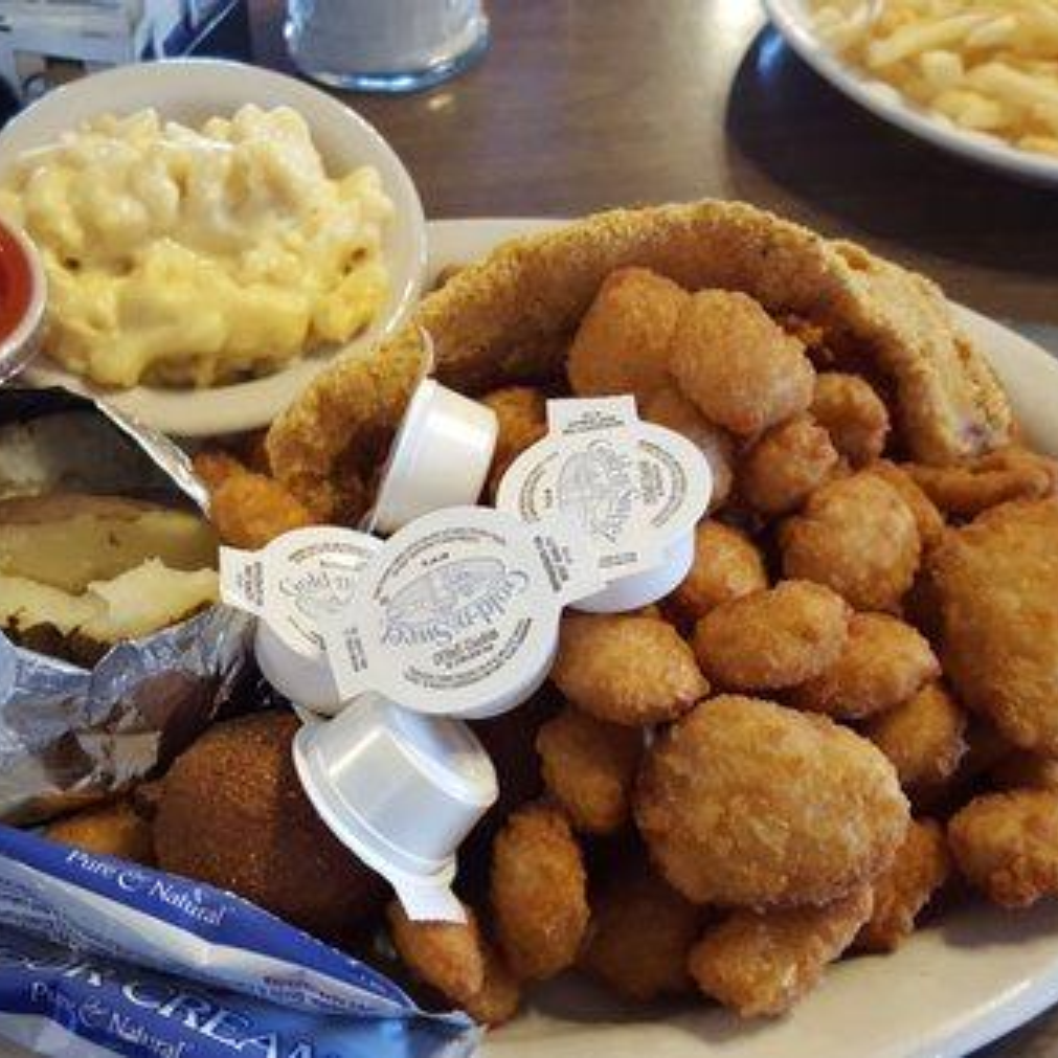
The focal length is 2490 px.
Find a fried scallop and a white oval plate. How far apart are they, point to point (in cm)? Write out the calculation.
Fried scallop: pixel (767, 805), depth: about 38.1 cm
White oval plate: pixel (193, 108), depth: about 54.4 cm
Difference in the image plane: about 17.0 cm
Depth difference = 54.4 - 38.1 = 16.3 cm
Straight-line distance = sqrt(difference in the image plane^2 + depth difference^2) = sqrt(17.0^2 + 16.3^2) = 23.6 cm
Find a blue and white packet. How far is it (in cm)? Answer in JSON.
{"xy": [61, 896], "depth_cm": 38.1}
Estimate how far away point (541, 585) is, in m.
0.397
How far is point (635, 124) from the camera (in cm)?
61.4
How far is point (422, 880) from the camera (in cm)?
39.1
